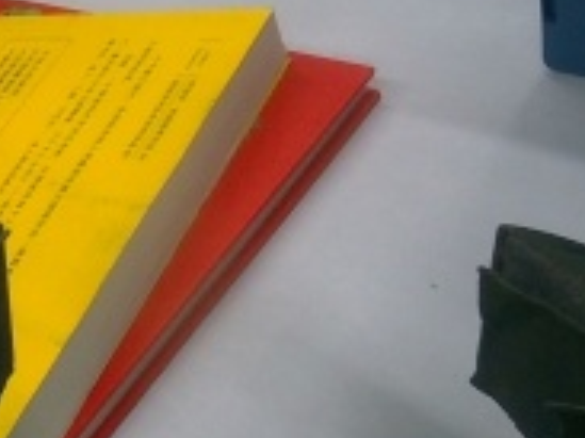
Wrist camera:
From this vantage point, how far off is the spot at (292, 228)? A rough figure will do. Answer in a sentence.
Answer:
The spot at (292, 228) appears at a camera distance of 181 millimetres.
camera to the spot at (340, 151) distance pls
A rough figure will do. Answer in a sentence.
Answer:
From the viewpoint of this photo, the spot at (340, 151) is 193 millimetres away.
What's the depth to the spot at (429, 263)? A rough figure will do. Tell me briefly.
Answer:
The scene depth at the spot at (429, 263) is 164 millimetres.
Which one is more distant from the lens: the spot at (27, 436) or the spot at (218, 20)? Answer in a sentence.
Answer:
Ranking the spot at (27, 436) and the spot at (218, 20) by depth, the farther comes out as the spot at (218, 20).
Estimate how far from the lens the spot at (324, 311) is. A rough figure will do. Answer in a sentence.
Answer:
Measured from the camera, the spot at (324, 311) is 163 millimetres away.
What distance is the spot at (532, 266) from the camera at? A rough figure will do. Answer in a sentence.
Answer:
The estimated depth of the spot at (532, 266) from the camera is 90 millimetres.
